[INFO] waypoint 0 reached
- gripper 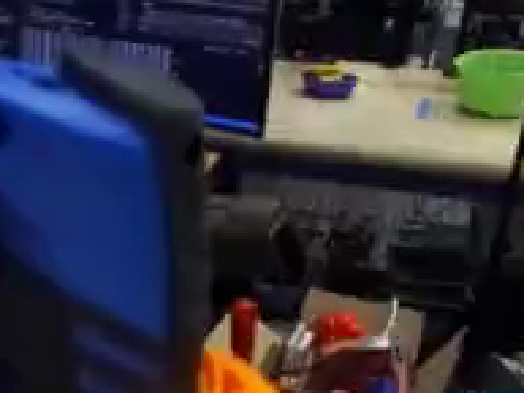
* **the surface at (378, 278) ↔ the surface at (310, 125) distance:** 2.0 ft
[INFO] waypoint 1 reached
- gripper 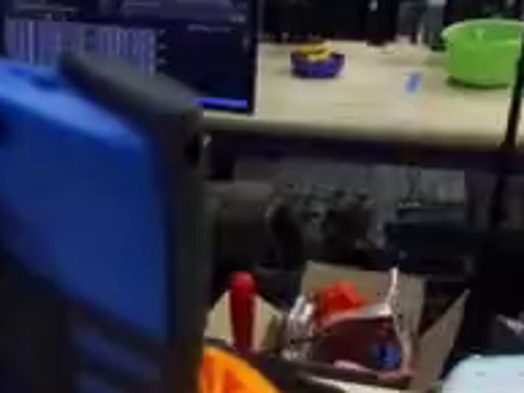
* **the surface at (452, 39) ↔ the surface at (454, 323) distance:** 4.7 ft
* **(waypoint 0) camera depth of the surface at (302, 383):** 3.8 ft
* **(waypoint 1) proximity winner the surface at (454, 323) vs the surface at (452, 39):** the surface at (454, 323)
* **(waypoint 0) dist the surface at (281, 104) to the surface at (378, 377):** 4.5 ft
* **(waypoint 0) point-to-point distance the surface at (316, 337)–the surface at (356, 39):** 7.6 ft
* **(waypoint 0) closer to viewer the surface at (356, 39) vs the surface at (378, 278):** the surface at (378, 278)
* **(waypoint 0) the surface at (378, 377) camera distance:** 3.9 ft
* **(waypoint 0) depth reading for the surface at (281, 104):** 8.1 ft
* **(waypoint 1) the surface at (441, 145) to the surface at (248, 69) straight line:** 2.5 ft
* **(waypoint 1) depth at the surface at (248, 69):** 4.9 ft
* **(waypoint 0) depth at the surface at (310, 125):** 7.6 ft
